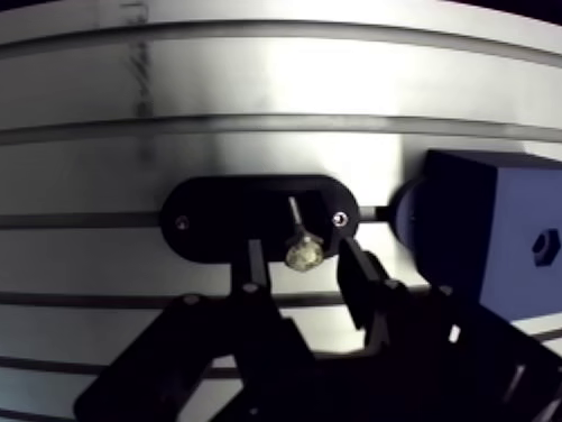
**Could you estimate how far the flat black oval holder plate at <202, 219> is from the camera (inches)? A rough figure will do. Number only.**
8

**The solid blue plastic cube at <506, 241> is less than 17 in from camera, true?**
yes

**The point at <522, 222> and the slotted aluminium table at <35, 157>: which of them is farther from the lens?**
slotted aluminium table at <35, 157>

